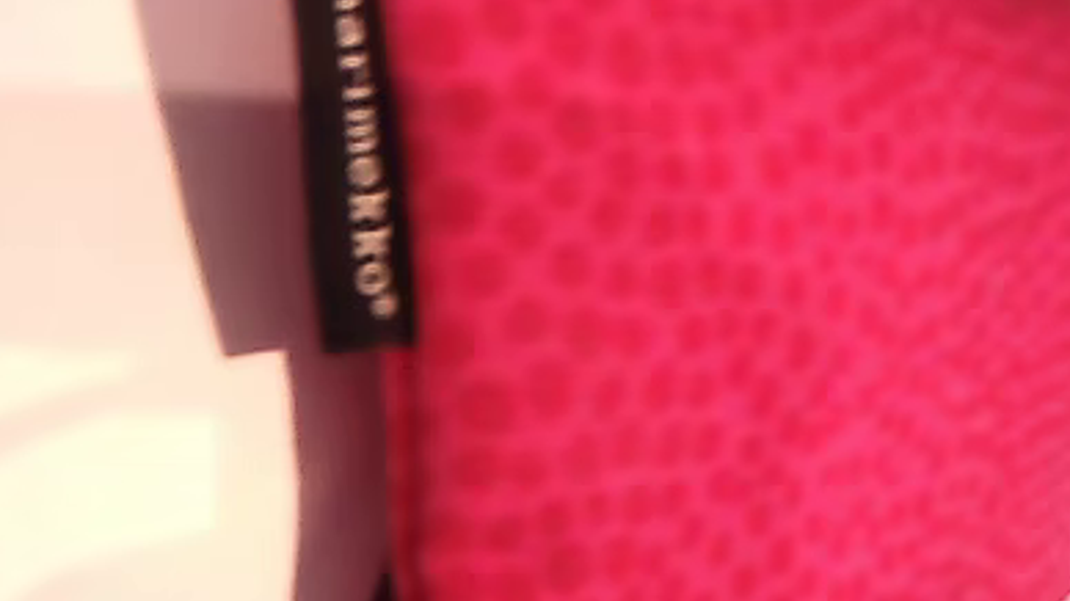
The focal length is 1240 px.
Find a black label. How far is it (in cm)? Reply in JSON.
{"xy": [351, 128], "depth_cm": 13.9}
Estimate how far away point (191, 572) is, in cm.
14.8
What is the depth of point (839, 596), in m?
0.198
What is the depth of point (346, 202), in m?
0.139
